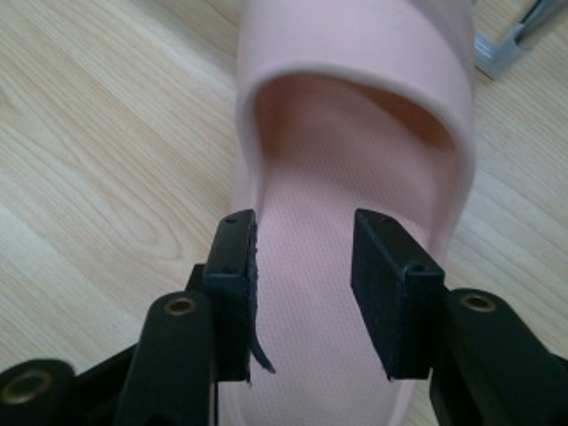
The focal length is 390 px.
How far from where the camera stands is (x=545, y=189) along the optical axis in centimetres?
19.5

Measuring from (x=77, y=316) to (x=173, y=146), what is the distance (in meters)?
0.094

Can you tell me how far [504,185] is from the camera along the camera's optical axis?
0.640 ft

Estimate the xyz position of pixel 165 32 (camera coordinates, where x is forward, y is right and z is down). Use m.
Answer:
(0.199, -0.062, -0.094)

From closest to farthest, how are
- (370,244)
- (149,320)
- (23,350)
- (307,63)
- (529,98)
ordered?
(149,320) → (370,244) → (307,63) → (23,350) → (529,98)

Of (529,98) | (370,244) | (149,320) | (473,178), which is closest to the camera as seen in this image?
(149,320)

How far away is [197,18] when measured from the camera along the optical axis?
0.200 meters

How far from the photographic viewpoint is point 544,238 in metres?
0.192

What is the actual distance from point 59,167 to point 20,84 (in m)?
0.050

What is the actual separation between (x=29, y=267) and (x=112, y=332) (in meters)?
0.052

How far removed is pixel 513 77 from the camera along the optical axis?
202mm

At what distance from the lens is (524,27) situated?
0.170 m

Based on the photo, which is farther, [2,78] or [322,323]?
[2,78]

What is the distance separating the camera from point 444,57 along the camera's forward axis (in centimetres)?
12.2

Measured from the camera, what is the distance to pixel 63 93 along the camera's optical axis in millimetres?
193

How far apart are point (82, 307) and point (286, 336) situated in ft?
0.333

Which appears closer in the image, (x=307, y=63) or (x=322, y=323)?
(x=307, y=63)

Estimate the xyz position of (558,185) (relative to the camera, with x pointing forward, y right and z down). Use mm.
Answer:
(196, 137, -14)

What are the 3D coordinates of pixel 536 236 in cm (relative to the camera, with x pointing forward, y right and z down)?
(19.2, 12.4, 1.2)

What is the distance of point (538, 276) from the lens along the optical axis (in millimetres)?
190

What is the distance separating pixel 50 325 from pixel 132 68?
134 millimetres

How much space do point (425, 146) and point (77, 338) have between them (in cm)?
17.9

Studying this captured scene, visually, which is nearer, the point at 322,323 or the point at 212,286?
the point at 212,286
